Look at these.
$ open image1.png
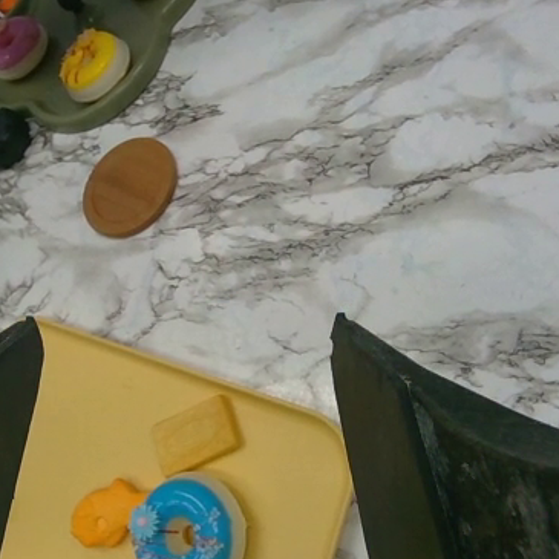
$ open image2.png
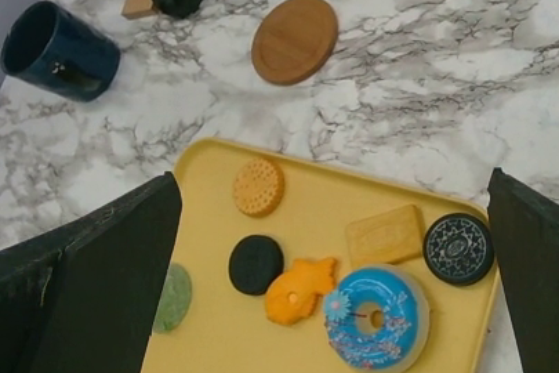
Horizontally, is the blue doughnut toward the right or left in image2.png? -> right
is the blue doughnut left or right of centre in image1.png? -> left
